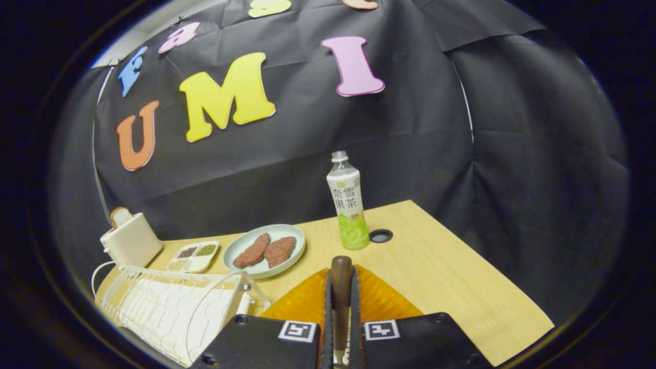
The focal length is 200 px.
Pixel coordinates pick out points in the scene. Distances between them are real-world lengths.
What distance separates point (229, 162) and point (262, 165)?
0.400 feet

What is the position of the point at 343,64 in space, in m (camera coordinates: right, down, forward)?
(0.044, -0.474, 0.544)

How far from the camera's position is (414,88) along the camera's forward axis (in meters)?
0.573

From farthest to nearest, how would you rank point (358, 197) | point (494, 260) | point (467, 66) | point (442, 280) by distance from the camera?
point (494, 260) > point (467, 66) > point (358, 197) > point (442, 280)

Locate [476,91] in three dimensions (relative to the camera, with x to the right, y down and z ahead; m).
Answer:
(0.537, -0.407, 0.479)

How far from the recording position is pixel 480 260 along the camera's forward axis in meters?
0.225

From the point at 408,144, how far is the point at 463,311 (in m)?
0.602

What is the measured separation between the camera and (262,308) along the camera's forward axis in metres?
0.236

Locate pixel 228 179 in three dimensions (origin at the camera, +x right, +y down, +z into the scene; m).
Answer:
(-0.348, -0.021, 0.620)

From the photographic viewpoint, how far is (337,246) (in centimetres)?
39.4

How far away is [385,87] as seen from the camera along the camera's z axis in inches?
22.64

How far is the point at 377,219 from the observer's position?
1.560ft

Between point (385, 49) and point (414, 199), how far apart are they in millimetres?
672

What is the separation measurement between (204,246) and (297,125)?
51.8 centimetres

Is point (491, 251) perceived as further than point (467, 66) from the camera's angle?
Yes

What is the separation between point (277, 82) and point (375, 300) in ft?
2.263

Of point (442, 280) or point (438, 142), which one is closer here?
point (442, 280)

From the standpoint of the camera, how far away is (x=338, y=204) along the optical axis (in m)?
0.342

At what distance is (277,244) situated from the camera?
1.369 feet

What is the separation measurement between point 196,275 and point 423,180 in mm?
737

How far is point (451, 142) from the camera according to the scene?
0.612 m

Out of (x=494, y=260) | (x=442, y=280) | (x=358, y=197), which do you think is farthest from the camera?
(x=494, y=260)

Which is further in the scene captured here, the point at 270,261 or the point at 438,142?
the point at 438,142
